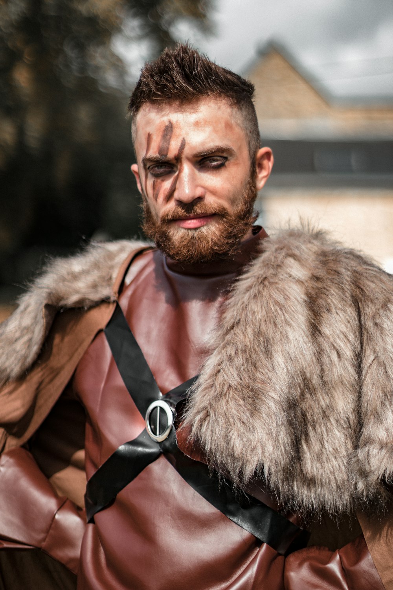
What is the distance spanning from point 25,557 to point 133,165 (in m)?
1.26

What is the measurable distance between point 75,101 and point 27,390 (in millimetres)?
5484

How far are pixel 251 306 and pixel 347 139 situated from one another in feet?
40.5

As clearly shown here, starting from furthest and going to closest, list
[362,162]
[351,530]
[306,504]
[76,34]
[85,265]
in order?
[362,162]
[76,34]
[85,265]
[351,530]
[306,504]

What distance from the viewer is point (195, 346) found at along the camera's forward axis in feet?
4.51

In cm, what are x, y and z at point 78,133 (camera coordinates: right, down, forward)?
(-144, -196, 633)

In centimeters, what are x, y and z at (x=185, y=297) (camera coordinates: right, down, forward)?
(-3, 1, 145)

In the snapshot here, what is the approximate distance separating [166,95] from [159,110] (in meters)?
0.04

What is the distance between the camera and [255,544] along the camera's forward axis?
1184mm

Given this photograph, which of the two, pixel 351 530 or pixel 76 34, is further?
pixel 76 34

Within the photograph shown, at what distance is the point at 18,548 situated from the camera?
1.45 m

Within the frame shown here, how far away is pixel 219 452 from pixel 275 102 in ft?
41.8

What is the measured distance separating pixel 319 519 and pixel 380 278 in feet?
1.93

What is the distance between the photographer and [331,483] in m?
1.13

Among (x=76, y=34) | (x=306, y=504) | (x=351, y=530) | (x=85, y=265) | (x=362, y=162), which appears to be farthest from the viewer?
(x=362, y=162)

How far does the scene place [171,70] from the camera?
134cm

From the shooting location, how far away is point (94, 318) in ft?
4.96

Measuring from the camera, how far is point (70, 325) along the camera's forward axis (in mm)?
1545

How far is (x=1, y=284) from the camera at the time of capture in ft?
23.2

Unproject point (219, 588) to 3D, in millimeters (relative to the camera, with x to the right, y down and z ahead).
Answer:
(51, 660, 1173)

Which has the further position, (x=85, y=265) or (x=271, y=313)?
(x=85, y=265)

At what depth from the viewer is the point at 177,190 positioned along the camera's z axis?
1330 mm

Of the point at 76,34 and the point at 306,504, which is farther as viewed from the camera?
the point at 76,34
